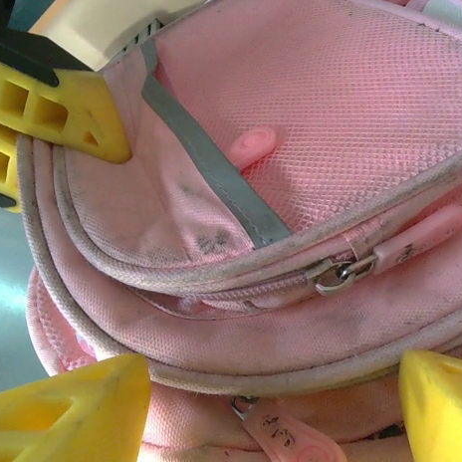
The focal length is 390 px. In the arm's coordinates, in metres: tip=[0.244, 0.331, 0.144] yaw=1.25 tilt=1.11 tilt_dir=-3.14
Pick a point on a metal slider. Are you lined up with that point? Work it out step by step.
Metal slider: pixel (344, 273)
Where the gripper would land if lowered straight down: (272, 372)
Gap right in the picture ≈ 0.022 m
Gap up in the picture ≈ 0.018 m
Picture right, in the arm's axes = (cos(yaw), sin(yaw)) = (cos(1.25), sin(1.25)) = (0.315, 0.949)
Picture up, in the arm's axes = (-sin(yaw), cos(yaw)) = (-0.949, 0.315)
Move = gap right × picture right + gap up × picture up = 0.022 × (0.315, 0.949) + 0.018 × (-0.949, 0.315) = (-0.010, 0.027) m
Target = tip + move = (0.244, 0.331) + (-0.010, 0.027) = (0.234, 0.358) m
Length of the move = √((-0.010)² + 0.027²) = 0.029 m
Lined up (within 0.02 m)? 0.029 ≥ 0.02, so no
